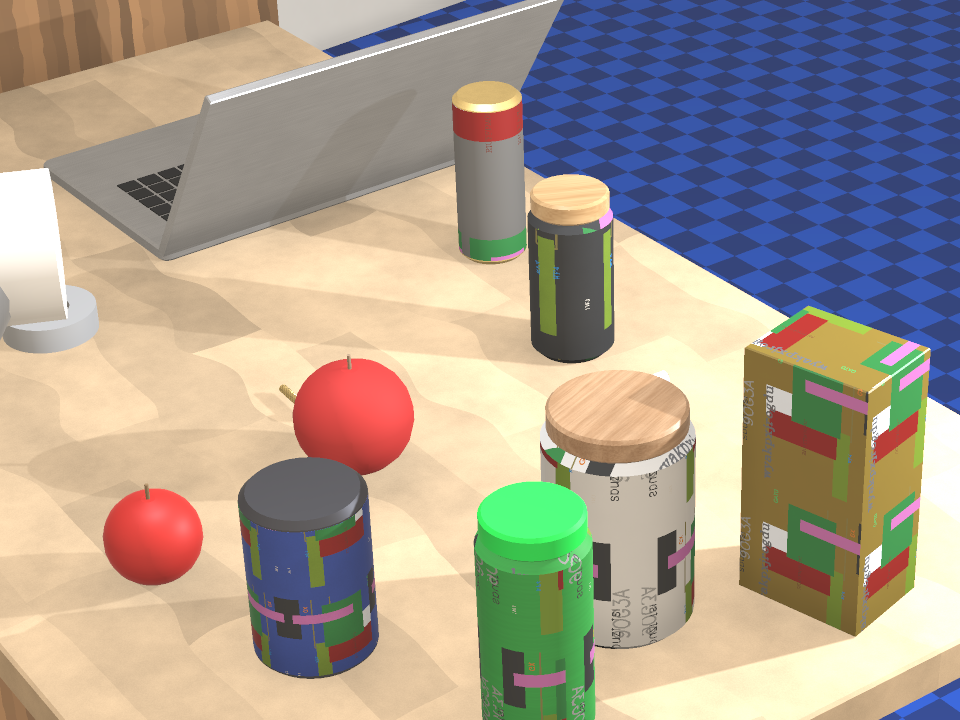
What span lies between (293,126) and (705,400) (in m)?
0.387

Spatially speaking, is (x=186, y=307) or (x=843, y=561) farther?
(x=186, y=307)

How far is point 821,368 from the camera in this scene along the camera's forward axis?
126.3 cm

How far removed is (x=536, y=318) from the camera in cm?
160.4

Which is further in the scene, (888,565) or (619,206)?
(619,206)

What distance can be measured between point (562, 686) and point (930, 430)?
1.360 feet

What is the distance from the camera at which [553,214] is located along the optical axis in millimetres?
1552

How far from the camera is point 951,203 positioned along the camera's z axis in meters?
3.775

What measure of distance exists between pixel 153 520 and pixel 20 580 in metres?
0.105

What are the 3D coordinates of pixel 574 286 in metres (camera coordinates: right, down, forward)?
(0.066, -0.051, 1.574)

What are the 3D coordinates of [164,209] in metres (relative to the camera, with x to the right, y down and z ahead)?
(-0.255, -0.122, 1.827)

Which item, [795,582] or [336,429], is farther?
[336,429]

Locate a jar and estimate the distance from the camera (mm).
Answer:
(571, 268), 1567 mm

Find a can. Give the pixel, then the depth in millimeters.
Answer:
(309, 567), 1264 millimeters

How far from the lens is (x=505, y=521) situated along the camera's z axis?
1.186 meters

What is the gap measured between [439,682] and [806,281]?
2.340m

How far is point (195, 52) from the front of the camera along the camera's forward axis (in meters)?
2.152

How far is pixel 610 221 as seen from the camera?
1.570 metres

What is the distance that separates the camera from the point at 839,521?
4.239ft
